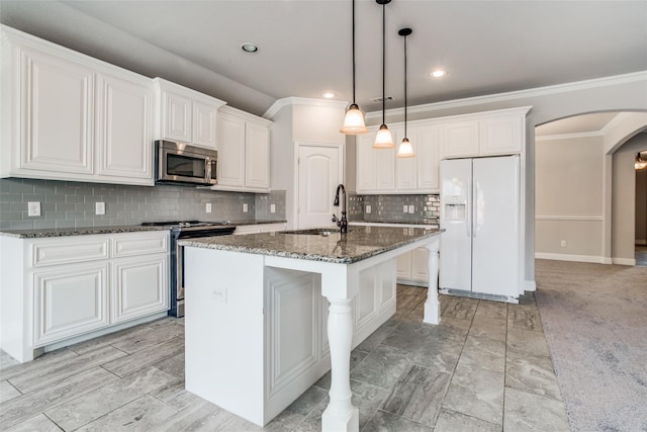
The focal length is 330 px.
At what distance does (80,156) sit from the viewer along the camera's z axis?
9.04ft

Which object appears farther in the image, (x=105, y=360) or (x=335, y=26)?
(x=335, y=26)

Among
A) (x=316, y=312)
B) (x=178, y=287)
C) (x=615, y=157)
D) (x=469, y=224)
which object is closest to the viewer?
(x=316, y=312)

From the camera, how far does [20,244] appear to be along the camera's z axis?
2320mm

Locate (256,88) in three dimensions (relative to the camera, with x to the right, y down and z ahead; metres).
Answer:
(-0.88, -1.66, 4.35)

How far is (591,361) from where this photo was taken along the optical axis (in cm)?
242

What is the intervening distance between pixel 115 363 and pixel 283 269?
1542 millimetres

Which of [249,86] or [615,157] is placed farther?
[615,157]

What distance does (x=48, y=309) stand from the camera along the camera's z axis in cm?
243

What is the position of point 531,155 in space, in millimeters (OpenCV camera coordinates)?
(2746, -802, 4402)

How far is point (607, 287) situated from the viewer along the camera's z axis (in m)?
4.66

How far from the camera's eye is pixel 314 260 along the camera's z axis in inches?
59.2

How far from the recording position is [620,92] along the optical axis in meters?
3.93

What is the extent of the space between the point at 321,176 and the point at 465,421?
142 inches

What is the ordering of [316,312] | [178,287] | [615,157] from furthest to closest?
[615,157] > [178,287] > [316,312]

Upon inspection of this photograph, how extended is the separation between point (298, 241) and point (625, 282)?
5.56m

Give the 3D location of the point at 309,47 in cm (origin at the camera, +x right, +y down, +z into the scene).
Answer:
(-13, -165, 325)

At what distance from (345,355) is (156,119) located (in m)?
2.95

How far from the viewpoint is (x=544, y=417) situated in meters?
1.77

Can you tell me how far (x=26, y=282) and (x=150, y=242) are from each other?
0.90 m

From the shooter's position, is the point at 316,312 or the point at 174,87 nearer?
the point at 316,312

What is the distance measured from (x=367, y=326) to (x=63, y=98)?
3.06 m

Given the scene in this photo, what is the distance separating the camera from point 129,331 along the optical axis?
293 cm
